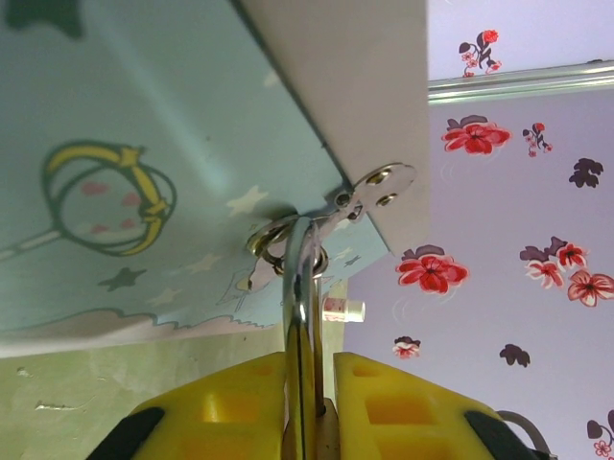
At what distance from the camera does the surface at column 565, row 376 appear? 562 mm
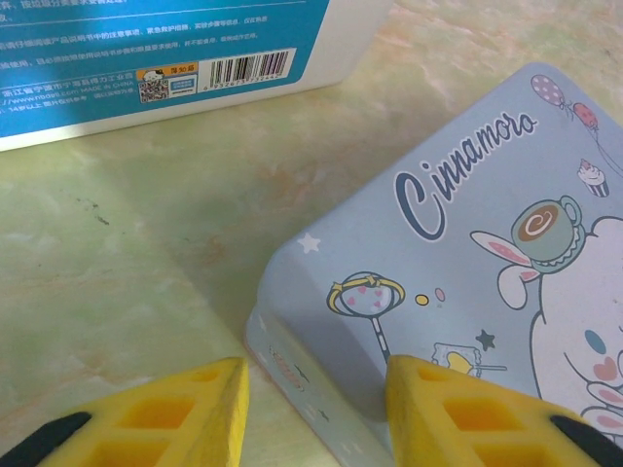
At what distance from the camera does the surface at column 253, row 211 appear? 187 mm
